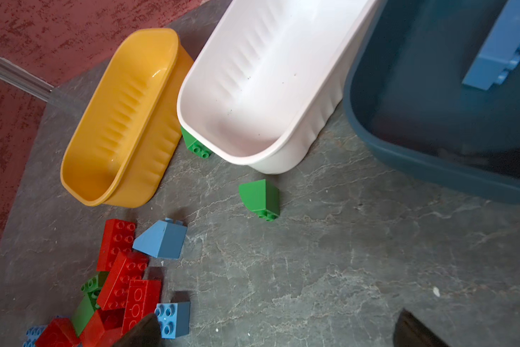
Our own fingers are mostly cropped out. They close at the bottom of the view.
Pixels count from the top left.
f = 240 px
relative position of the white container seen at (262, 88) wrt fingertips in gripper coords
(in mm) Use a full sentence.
In the tool frame, the white container is offset from the fingertips by 11 mm to the left, 61 mm up and 265 mm forward.

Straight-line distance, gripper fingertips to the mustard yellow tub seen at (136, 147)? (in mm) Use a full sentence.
Measured from the fingertips, the mustard yellow tub is 278 mm away.

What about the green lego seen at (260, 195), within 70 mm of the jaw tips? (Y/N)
N

